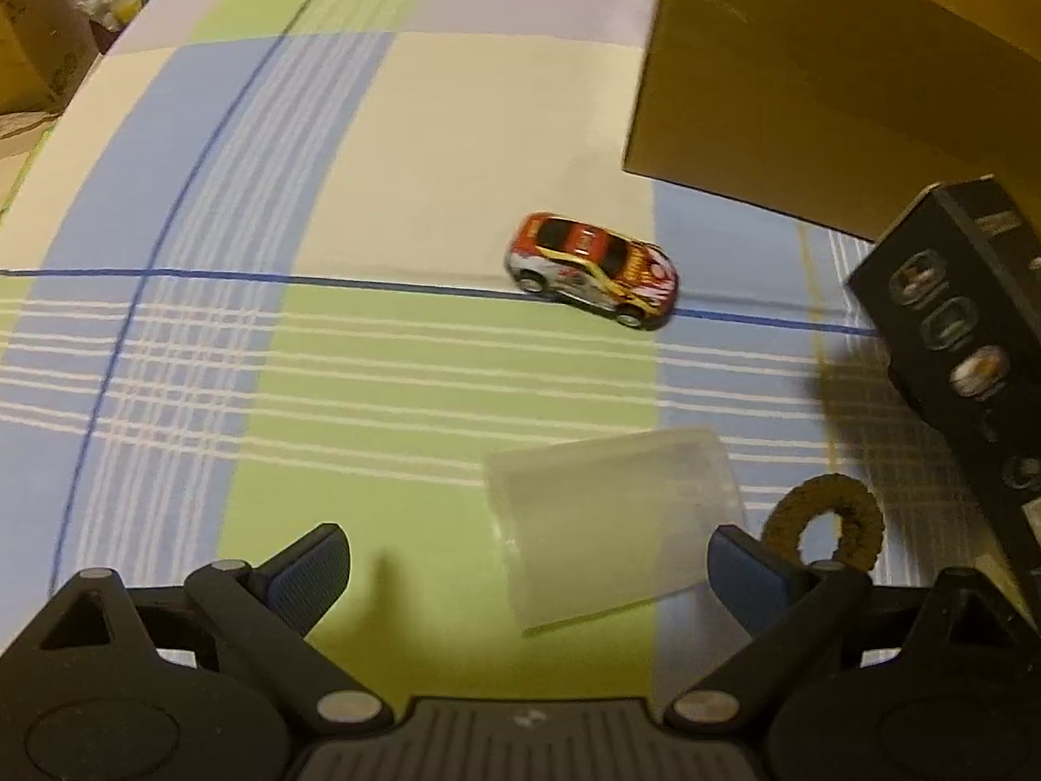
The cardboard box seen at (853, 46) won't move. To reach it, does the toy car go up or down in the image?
up
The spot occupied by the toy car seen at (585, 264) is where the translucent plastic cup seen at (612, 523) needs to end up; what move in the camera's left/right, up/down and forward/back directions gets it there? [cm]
left by 1 / up by 9 / forward by 2
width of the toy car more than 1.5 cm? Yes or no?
Yes.
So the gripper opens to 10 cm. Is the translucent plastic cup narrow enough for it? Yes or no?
Yes.
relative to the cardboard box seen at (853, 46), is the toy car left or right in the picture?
left
